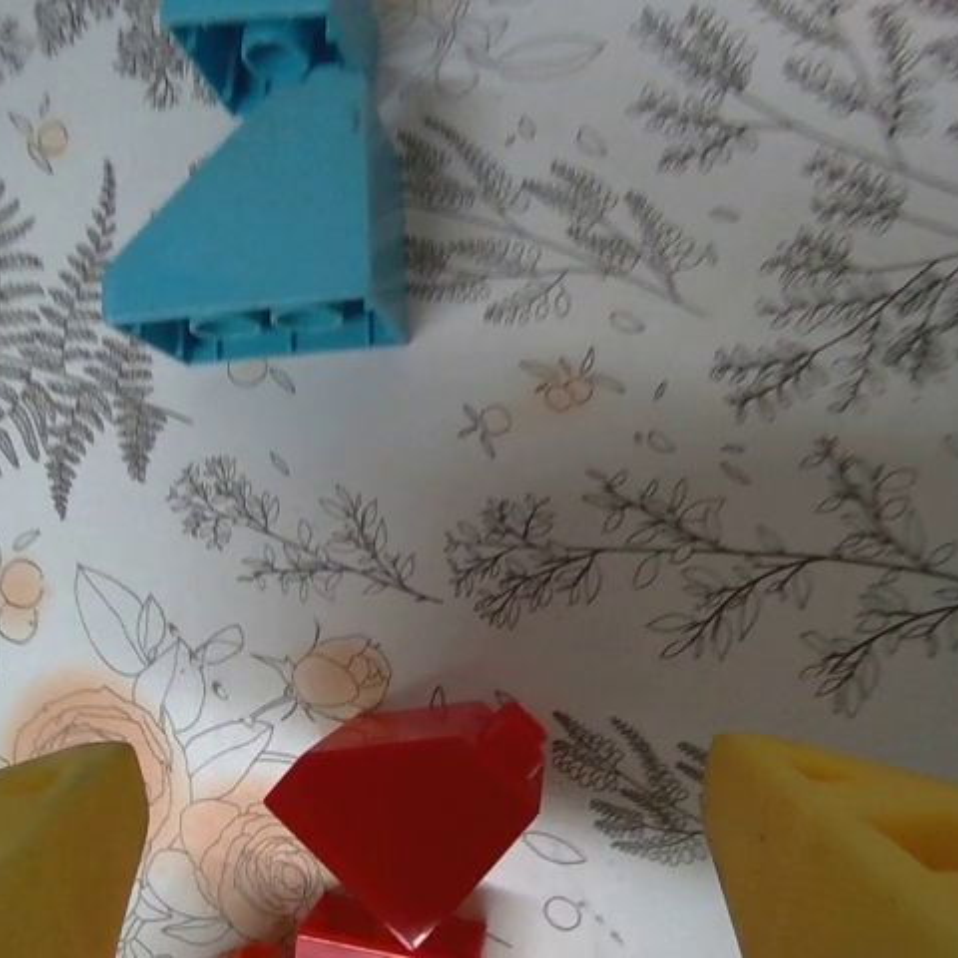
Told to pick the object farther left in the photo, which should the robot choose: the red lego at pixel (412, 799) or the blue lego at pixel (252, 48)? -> the blue lego
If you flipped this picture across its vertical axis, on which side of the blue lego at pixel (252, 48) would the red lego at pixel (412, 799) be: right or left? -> left
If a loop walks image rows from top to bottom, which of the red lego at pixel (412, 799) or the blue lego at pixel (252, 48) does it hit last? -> the red lego
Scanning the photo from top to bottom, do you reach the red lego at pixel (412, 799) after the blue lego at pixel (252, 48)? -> yes
